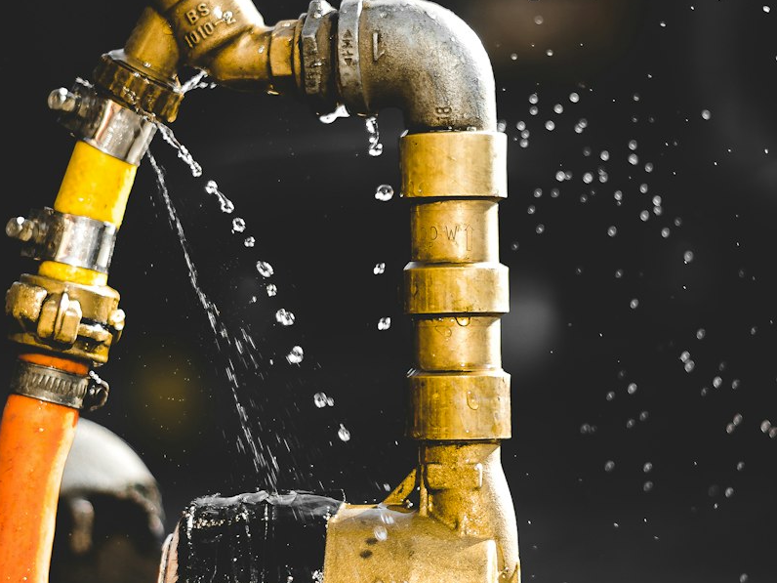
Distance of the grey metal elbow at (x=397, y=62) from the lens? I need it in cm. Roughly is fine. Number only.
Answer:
61
